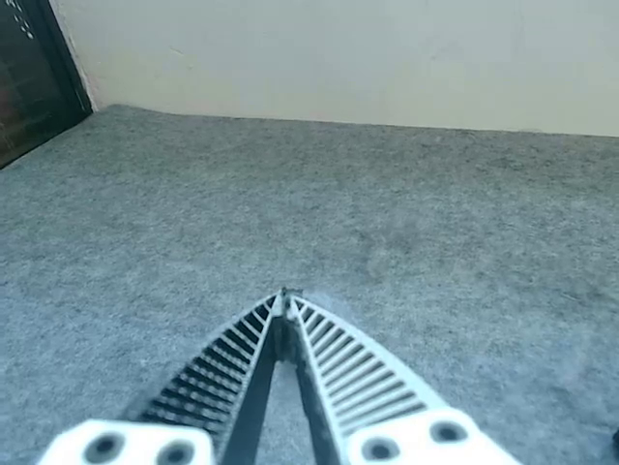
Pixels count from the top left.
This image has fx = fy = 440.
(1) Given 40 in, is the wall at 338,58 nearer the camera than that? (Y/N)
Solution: Y
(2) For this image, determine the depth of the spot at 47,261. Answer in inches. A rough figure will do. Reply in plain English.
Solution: From where the picture was taken, the spot at 47,261 is about 13 in away.
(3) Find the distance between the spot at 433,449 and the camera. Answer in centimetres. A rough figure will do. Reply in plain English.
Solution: In camera coordinates, the spot at 433,449 has a depth of 7 cm.
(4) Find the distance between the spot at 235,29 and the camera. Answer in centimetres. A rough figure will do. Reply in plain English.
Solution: From the viewpoint of this photo, the spot at 235,29 is 46 cm away.
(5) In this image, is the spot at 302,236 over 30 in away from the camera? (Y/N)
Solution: N
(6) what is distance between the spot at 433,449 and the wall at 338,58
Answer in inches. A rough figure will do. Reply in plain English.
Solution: The distance separating the spot at 433,449 and the wall at 338,58 is roughly 17 in.
